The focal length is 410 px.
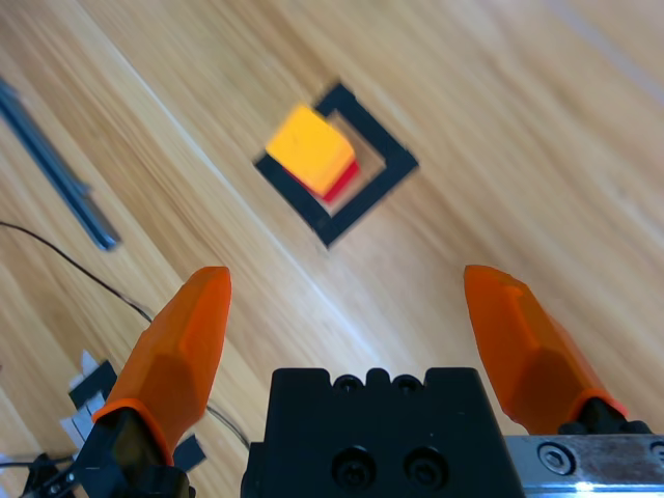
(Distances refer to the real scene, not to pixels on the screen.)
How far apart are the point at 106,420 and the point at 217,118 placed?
1.081ft

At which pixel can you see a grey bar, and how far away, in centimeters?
(61, 171), 38.4 centimeters

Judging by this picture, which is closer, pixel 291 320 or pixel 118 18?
pixel 291 320

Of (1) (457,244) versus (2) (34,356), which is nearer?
(1) (457,244)

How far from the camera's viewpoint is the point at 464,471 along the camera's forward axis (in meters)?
0.064

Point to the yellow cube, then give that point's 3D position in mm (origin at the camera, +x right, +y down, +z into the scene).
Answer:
(310, 147), at (-14, -72, 266)

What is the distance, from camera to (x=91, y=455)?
73 millimetres

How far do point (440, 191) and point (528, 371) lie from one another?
0.776 ft

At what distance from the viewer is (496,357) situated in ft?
0.399

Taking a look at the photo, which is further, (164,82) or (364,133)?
(164,82)

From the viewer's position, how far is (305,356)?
0.342 meters

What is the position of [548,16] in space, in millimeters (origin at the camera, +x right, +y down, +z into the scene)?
(167, -186, 310)

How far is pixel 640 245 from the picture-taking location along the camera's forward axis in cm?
29.2

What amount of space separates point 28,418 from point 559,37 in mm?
584

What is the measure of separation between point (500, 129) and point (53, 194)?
1.373 ft

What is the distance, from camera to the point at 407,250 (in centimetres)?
32.7

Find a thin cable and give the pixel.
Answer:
(74,263)

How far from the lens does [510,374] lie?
111mm

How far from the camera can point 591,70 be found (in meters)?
0.302

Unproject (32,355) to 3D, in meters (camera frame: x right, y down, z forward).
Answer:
(-0.297, 0.097, 0.400)
